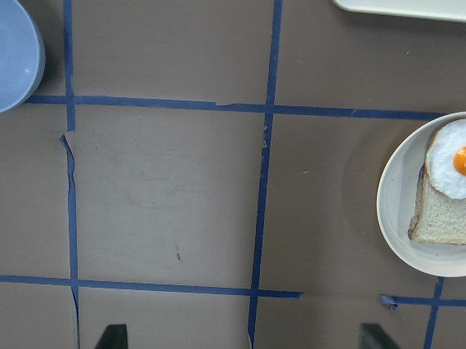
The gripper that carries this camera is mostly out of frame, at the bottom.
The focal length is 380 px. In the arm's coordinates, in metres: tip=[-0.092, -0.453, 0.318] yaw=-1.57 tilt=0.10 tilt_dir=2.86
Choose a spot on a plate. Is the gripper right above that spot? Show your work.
Plate: at (436, 259)
Going straight down, the gripper lands at: (227, 191)
Error right in the image ≈ 0.267 m
Error up in the image ≈ -0.088 m
Image right, in the arm's axes = (cos(yaw), sin(yaw)) = (cos(-1.57), sin(-1.57)) = (0.001, -1.000)
Image up, in the arm's axes = (-sin(yaw), cos(yaw)) = (1.000, 0.001)
Move = error right · image right + error up · image up = 0.267 · (0.001, -1.000) + (-0.088) · (1.000, 0.001) = (-0.088, -0.267) m
Target = tip + move = (-0.092, -0.453) + (-0.088, -0.267) = (-0.180, -0.720) m
Length of the move = √((-0.088)² + (-0.267)²) = 0.281 m
Lined up (within 0.02 m)? 0.281 ≥ 0.02, so no
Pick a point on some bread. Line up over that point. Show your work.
Bread: at (440, 221)
Going straight down, the gripper lands at: (227, 191)
Error right in the image ≈ 0.259 m
Error up in the image ≈ -0.034 m
Image right, in the arm's axes = (cos(yaw), sin(yaw)) = (cos(-1.57), sin(-1.57)) = (0.001, -1.000)
Image up, in the arm's axes = (-sin(yaw), cos(yaw)) = (1.000, 0.001)
Move = error right · image right + error up · image up = 0.259 · (0.001, -1.000) + (-0.034) · (1.000, 0.001) = (-0.034, -0.259) m
Target = tip + move = (-0.092, -0.453) + (-0.034, -0.259) = (-0.126, -0.712) m
Length of the move = √((-0.034)² + (-0.259)²) = 0.261 m
Already lined up (within 0.02 m)? 0.261 ≥ 0.02, so no
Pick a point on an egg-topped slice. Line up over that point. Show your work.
Egg-topped slice: at (447, 161)
Going straight down, the gripper lands at: (227, 191)
Error right in the image ≈ 0.254 m
Error up in the image ≈ 0.040 m
Image right, in the arm's axes = (cos(yaw), sin(yaw)) = (cos(-1.57), sin(-1.57)) = (0.001, -1.000)
Image up, in the arm's axes = (-sin(yaw), cos(yaw)) = (1.000, 0.001)
Move = error right · image right + error up · image up = 0.254 · (0.001, -1.000) + 0.040 · (1.000, 0.001) = (0.040, -0.254) m
Target = tip + move = (-0.092, -0.453) + (0.040, -0.254) = (-0.052, -0.707) m
Length of the move = √(0.040² + (-0.254)²) = 0.257 m
Already lined up (within 0.02 m)? 0.257 ≥ 0.02, so no
